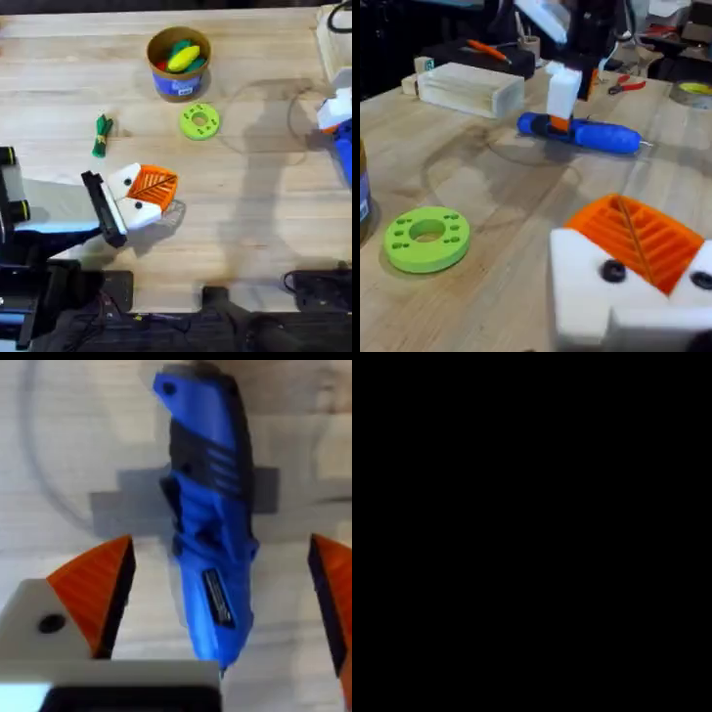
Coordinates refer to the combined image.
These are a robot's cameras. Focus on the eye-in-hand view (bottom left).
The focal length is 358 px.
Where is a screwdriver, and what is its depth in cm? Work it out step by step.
Pixel: (208, 546)
Endpoints: (172, 519), (251, 513)
Size in pixels = √((251 − 172)² + (519 − 513)²) = 79 px
Real size ≈ 4.8 cm
Distance from the camera = focal length × real size ÷ size in pixels = 358 × 4.8 ÷ 79 = 21.8 cm
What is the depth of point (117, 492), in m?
0.233
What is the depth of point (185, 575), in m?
0.228
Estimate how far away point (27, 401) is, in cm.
20.2
